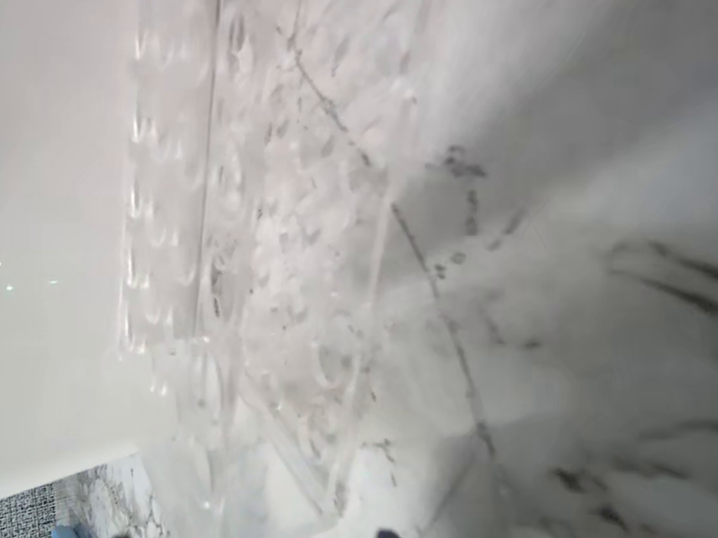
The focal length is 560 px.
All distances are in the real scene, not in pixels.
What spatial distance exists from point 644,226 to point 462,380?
37 millimetres

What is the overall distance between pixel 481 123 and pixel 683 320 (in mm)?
36

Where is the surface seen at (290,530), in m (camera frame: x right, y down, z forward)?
(-0.020, 0.065, 0.151)

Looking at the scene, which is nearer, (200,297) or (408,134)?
(408,134)

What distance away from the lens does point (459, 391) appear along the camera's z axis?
3.91 inches

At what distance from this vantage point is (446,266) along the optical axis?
0.099 meters

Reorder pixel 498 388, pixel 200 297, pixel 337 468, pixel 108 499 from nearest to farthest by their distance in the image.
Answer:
pixel 498 388, pixel 337 468, pixel 200 297, pixel 108 499

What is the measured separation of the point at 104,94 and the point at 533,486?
0.124 m

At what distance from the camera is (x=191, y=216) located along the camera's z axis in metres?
0.166

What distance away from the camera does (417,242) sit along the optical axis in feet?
0.341

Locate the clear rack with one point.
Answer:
(270,158)

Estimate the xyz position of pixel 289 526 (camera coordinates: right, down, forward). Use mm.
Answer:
(-20, 64, 151)

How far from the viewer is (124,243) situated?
15.3cm

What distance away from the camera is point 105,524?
1.272ft

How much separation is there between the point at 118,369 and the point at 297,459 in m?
0.064

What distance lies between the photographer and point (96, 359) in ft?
0.523

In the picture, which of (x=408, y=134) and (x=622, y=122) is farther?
(x=408, y=134)

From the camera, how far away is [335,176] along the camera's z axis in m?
0.121
